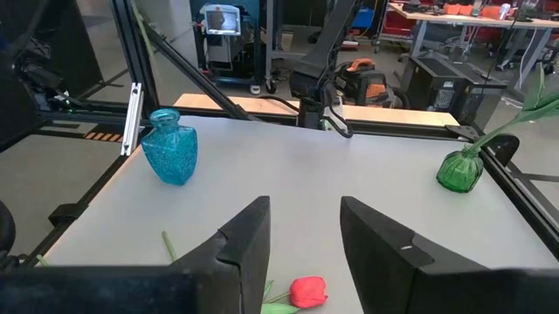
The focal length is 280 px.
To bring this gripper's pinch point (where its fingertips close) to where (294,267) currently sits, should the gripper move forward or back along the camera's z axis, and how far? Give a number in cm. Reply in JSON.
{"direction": "forward", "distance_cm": 26.6}

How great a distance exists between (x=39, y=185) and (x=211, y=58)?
1786 mm

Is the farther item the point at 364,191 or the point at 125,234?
the point at 364,191

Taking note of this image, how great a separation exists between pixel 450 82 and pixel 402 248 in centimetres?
224.8

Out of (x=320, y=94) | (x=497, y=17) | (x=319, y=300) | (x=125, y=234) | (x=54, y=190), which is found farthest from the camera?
(x=497, y=17)

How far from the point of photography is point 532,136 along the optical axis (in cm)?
240.9

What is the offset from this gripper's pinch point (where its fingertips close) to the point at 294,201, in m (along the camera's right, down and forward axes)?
(0.012, 0.054, 0.367)

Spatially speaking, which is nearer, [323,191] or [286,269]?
[286,269]

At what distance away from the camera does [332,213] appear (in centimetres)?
45.6

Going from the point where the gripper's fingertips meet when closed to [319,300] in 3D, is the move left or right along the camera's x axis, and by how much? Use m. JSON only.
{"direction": "right", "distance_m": 0.034}

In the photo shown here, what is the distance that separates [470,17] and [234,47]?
2156 mm

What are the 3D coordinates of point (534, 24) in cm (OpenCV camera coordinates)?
(219.3, -115.5, 243.0)

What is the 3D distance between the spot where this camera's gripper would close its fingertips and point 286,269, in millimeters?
293

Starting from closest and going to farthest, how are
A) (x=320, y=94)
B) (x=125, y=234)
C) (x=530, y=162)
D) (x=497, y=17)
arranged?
(x=125, y=234) < (x=320, y=94) < (x=530, y=162) < (x=497, y=17)

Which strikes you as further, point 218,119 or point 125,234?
point 218,119

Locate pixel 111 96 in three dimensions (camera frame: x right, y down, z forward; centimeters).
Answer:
(-160.1, -58.1, 264.3)

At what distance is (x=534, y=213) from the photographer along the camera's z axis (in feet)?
1.499

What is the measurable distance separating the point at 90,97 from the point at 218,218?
2.829 m

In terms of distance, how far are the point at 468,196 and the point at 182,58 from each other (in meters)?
0.598

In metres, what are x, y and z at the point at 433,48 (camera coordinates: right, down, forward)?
(1.843, -1.325, 3.385)

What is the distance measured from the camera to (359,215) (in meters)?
0.087

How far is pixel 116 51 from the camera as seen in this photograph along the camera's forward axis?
3.281 metres

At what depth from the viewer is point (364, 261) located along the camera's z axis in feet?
0.269

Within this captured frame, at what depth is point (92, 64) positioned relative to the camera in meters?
2.696

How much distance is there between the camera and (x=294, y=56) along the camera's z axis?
277.5cm

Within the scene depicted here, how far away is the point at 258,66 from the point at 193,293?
2.879 metres

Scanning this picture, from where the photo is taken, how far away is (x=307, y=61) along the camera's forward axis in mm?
573
